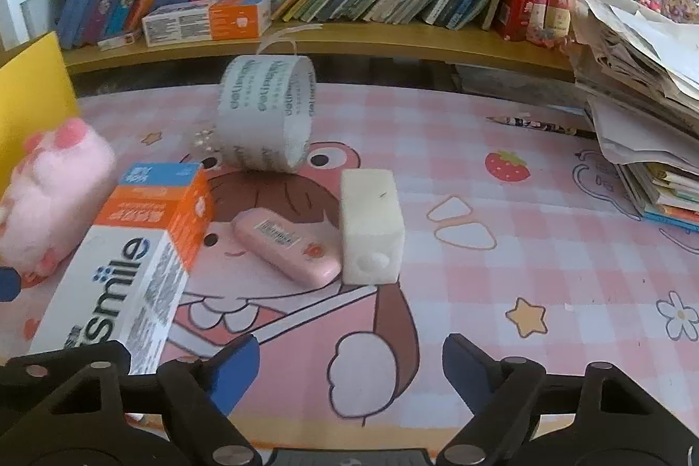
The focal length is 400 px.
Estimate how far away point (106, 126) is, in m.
0.341
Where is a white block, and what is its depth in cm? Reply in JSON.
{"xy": [370, 225], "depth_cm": 19.1}
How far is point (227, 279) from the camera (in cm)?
21.9
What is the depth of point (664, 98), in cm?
20.2
